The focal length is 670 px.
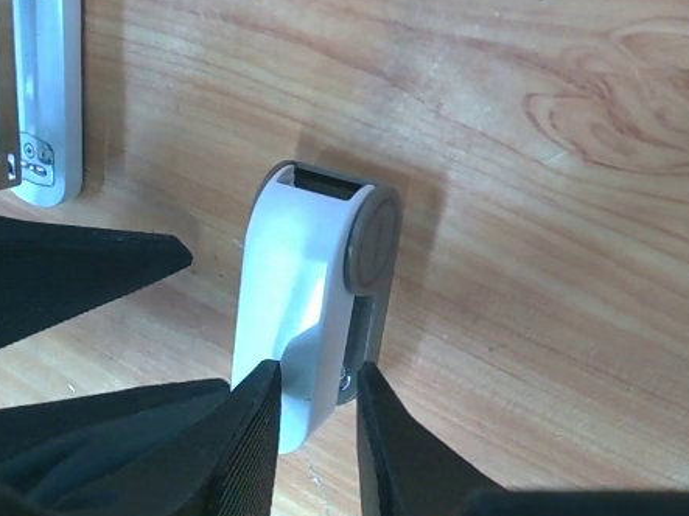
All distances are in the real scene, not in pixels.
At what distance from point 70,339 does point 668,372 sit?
0.190 m

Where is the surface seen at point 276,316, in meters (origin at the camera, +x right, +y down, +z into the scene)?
(-0.015, 0.013, 0.146)

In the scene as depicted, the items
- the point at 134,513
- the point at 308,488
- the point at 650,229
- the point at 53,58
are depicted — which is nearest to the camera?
the point at 134,513

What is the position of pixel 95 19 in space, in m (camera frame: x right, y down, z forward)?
(-0.068, -0.065, 0.186)

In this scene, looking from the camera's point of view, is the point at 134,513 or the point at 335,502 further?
the point at 335,502

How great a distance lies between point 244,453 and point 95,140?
13.6cm

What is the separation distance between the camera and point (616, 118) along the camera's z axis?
13.5cm

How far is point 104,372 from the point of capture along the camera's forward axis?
232 millimetres

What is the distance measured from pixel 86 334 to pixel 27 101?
0.268 feet

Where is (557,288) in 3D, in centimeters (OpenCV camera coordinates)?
(4.8, 0.7, 15.1)

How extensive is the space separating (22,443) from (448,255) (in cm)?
10.0

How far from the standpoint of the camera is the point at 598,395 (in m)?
0.154

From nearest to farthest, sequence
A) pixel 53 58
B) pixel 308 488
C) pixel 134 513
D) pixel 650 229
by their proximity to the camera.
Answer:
pixel 134 513
pixel 650 229
pixel 53 58
pixel 308 488

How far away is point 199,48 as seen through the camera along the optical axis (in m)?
0.174

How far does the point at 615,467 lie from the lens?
158 mm

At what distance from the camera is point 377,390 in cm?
12.1

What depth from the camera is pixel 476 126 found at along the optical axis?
0.486 ft

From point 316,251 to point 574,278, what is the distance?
0.191 ft

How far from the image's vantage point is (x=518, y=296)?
0.156 metres

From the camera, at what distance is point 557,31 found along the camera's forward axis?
0.443 feet

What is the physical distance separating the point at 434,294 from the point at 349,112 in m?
0.049

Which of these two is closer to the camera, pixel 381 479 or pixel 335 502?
pixel 381 479

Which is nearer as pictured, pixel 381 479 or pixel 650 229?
pixel 381 479
